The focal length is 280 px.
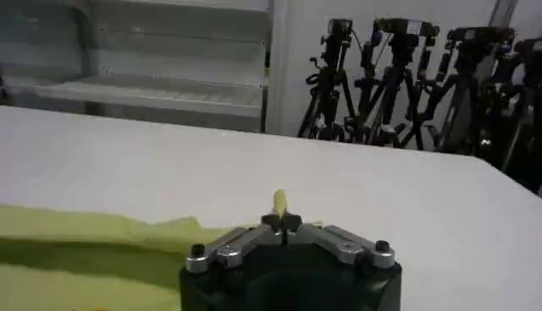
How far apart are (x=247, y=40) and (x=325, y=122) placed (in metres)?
0.564

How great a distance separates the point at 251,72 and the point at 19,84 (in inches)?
35.97

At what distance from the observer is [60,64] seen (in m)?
1.240

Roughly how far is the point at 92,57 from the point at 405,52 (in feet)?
4.730

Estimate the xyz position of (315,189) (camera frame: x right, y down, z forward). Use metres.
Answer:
(0.059, 0.042, 0.403)

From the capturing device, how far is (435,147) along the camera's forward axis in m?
1.185

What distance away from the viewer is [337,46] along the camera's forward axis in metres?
0.979

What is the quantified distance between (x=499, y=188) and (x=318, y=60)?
1081 mm

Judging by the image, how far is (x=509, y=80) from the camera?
1223 millimetres

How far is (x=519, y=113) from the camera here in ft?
3.632

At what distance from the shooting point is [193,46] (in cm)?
132.9

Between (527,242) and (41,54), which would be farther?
(41,54)

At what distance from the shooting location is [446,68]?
123.6cm

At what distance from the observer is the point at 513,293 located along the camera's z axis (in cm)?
25.9

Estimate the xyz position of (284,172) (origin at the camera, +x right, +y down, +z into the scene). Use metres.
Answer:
(0.015, 0.019, 0.443)

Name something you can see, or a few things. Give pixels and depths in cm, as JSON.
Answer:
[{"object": "shirt", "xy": [93, 253], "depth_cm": 25.5}]

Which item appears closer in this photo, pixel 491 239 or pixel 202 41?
pixel 491 239

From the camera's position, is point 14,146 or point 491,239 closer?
point 491,239
